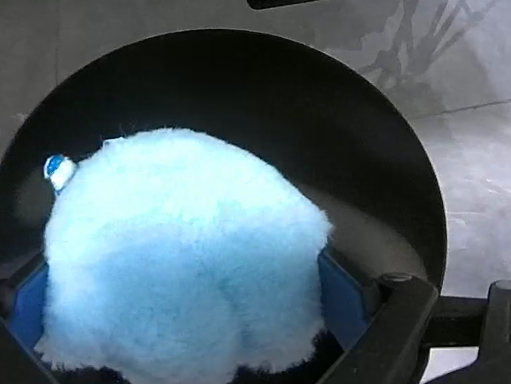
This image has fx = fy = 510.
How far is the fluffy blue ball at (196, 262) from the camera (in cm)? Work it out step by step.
True size ≈ 7.1 cm
Edges: (43, 255), (319, 269)
Apparent size = √((319 − 43)² + (269 − 255)²) = 276 px
Depth = focal length × true size / apparent size = 510 × 7.1 / 276 = 13.1 cm
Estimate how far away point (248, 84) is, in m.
0.289
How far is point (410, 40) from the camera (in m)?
0.640
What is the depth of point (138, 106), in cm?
27.7
